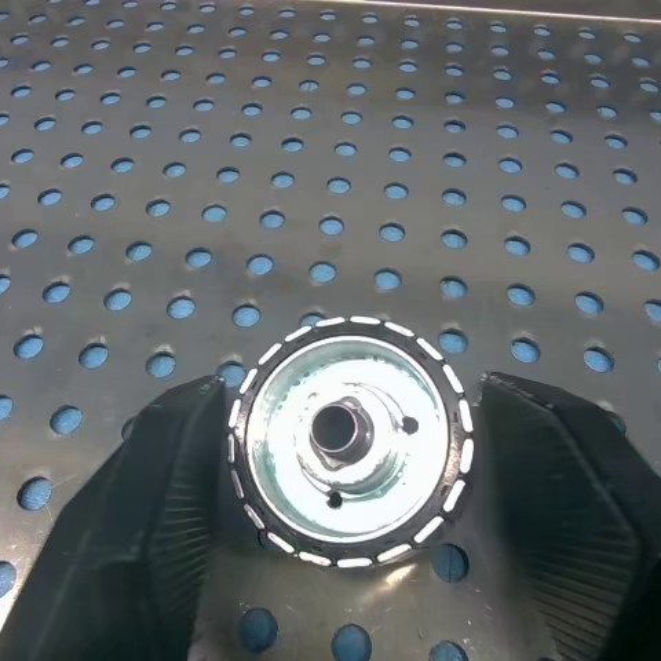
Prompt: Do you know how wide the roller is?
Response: Looks like 4.2 centimeters.

